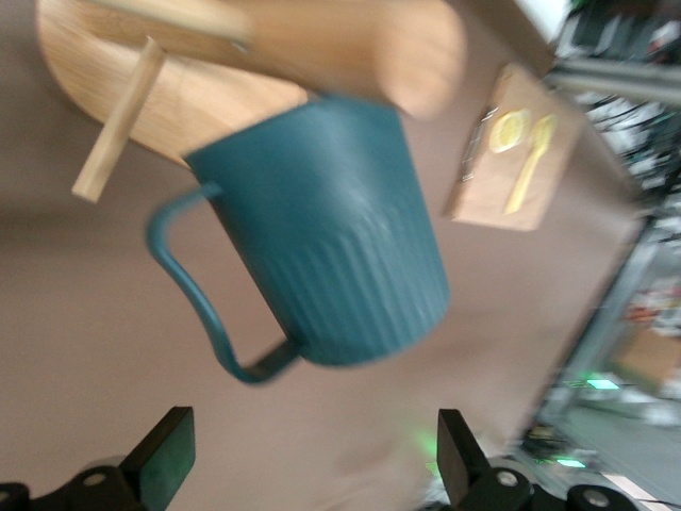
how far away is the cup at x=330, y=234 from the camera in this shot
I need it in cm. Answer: about 14.1 centimeters
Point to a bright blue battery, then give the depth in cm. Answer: not in the image
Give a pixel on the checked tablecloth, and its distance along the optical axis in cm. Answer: no checked tablecloth in view
